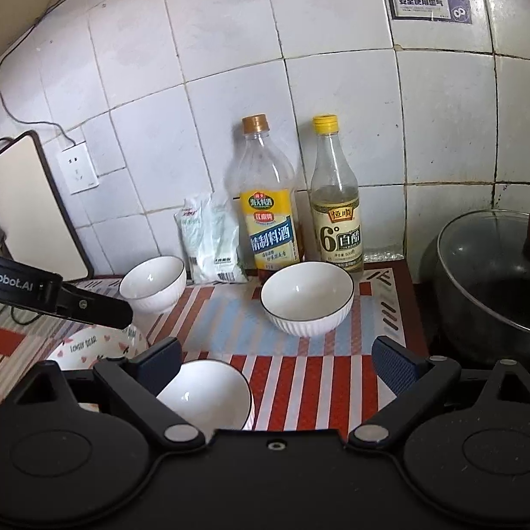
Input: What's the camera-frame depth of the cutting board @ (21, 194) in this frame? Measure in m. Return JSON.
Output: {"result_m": 0.538}
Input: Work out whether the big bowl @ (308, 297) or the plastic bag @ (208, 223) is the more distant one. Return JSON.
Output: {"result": "plastic bag"}
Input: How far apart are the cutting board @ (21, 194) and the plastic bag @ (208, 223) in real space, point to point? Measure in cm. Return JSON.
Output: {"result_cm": 46.9}
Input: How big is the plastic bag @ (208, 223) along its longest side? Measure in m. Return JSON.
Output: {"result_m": 0.144}
